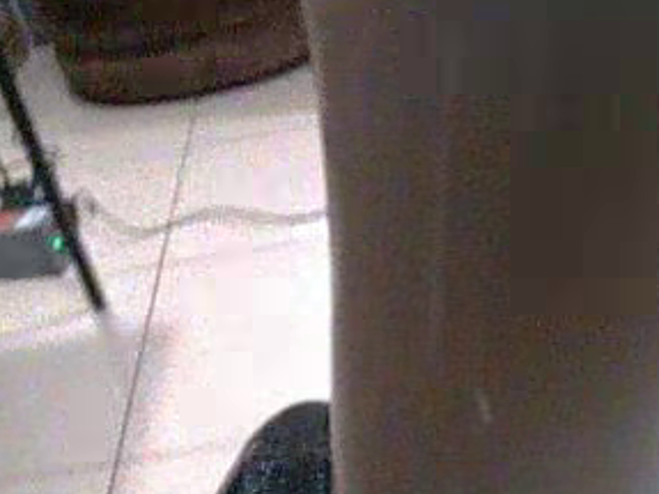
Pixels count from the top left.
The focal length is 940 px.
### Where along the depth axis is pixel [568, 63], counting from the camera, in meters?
I'd say 0.054 m.

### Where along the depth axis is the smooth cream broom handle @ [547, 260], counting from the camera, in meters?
I'd say 0.057 m.

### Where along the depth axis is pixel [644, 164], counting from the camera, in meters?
I'd say 0.055 m.

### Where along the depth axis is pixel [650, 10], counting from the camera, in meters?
I'd say 0.051 m.

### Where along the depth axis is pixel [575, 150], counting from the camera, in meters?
I'd say 0.055 m.

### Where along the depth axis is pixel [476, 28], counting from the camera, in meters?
I'd say 0.055 m.

